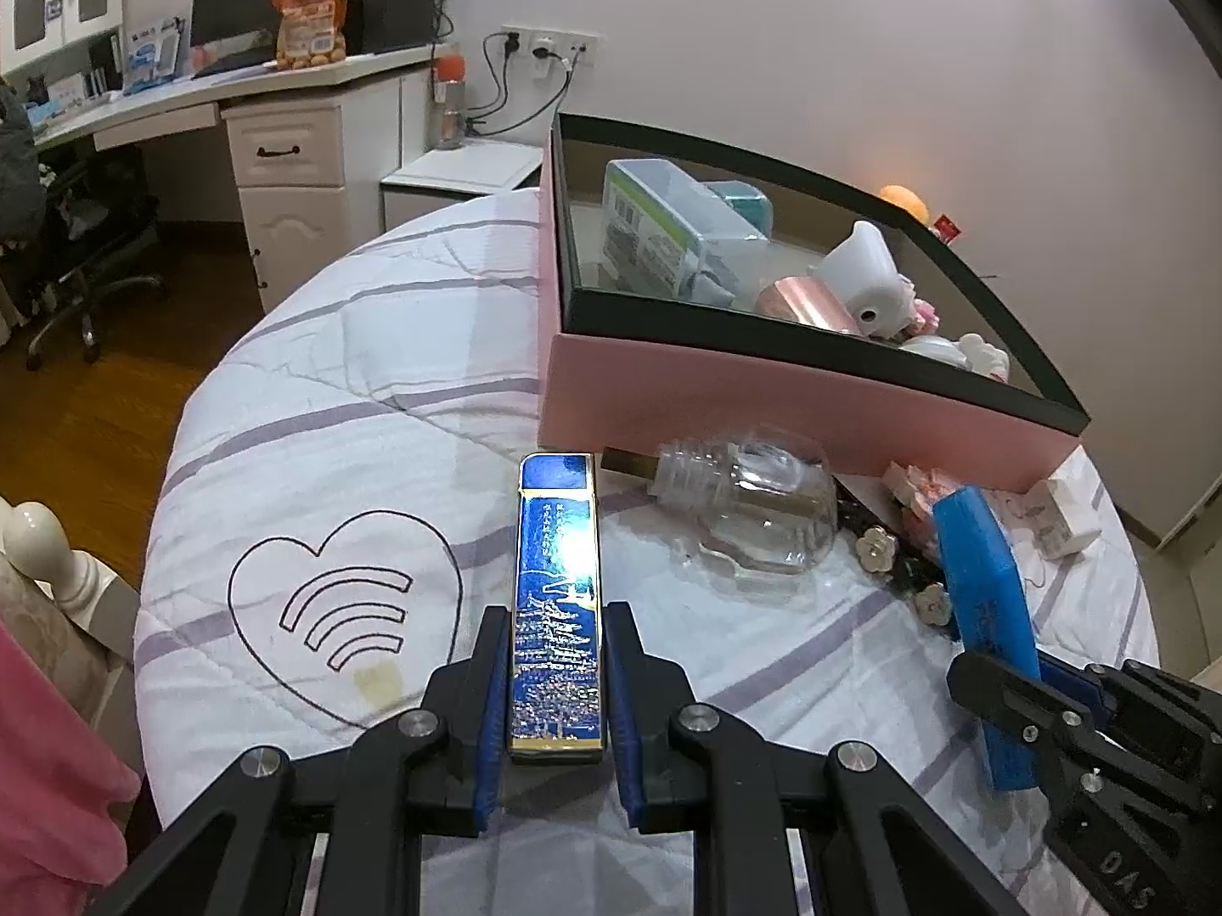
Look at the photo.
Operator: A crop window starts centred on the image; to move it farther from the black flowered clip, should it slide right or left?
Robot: left
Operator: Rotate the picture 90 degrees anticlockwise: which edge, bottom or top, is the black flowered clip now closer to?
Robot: top
